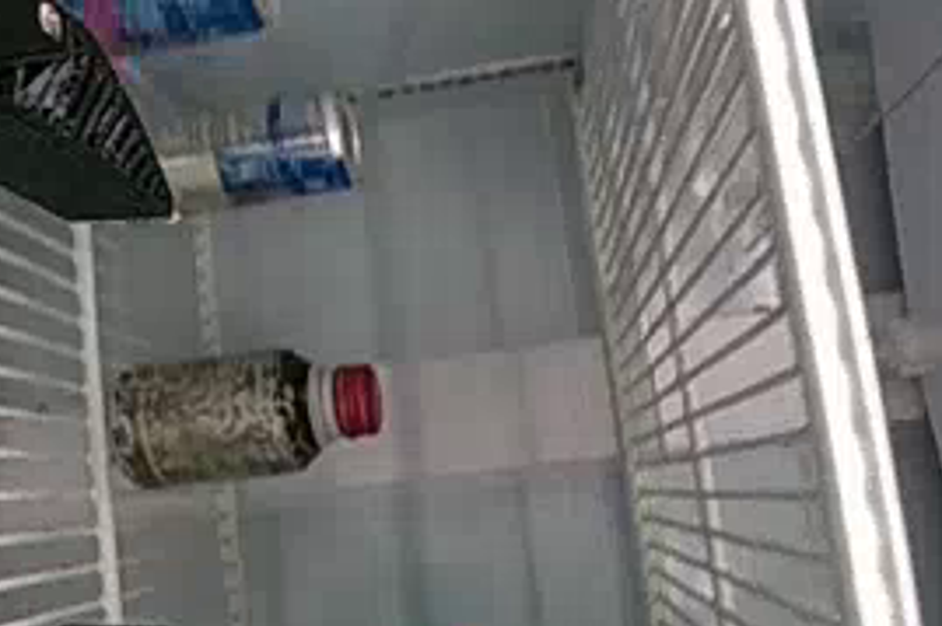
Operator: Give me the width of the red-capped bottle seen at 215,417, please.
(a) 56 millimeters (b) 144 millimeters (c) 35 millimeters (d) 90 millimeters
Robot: a
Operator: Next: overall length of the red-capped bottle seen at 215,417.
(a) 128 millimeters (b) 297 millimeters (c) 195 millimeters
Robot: a
